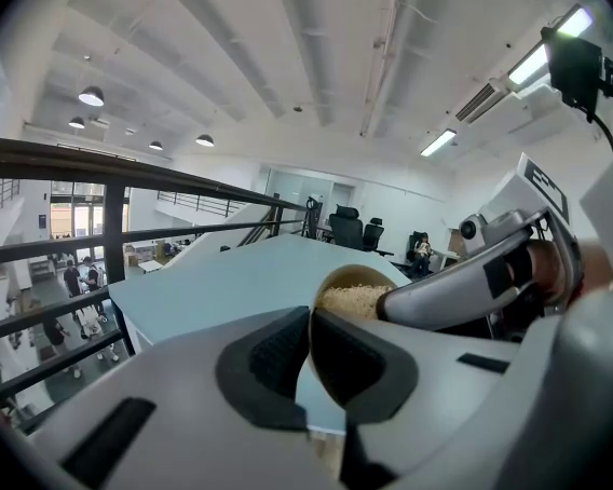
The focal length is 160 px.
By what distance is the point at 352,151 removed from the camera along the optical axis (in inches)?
177.29

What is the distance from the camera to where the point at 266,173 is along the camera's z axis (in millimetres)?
5292

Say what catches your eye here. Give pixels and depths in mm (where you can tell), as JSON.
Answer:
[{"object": "black railing", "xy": [75, 164]}, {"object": "light-blue table", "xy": [215, 283], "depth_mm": 382}, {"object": "tan wooden bowl", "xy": [354, 278], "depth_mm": 142}]

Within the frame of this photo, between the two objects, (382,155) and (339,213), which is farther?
(382,155)

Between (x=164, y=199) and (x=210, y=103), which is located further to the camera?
(x=164, y=199)

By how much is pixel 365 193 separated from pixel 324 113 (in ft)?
8.823

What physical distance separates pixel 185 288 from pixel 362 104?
474.5 cm

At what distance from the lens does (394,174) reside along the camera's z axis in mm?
4448

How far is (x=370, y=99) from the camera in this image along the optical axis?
2.629 meters

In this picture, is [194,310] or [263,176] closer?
[194,310]

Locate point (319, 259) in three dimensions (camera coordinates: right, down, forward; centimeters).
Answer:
(6.6, 7.2, 80.0)

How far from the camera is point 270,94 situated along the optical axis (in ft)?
10.718

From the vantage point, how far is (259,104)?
373.3 centimetres

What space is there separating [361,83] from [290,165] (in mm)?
3069

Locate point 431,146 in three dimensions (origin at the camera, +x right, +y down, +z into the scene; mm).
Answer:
(3013, -2341, 2929)

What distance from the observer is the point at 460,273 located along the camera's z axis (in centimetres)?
6.6

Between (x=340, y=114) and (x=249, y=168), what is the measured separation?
10.995 feet

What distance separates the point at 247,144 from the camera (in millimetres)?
4830
